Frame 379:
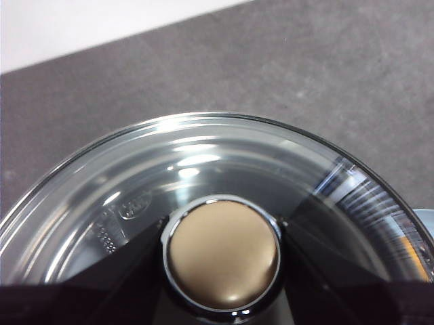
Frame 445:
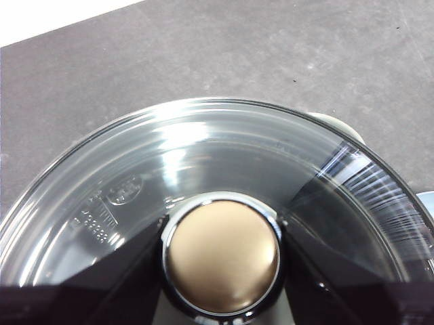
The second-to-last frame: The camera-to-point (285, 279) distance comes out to 11.0 cm.
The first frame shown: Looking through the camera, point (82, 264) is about 15.4 cm away.
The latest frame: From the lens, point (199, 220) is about 10.1 cm away.
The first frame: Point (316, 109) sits 46.5 cm from the camera.
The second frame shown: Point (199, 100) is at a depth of 17.1 cm.
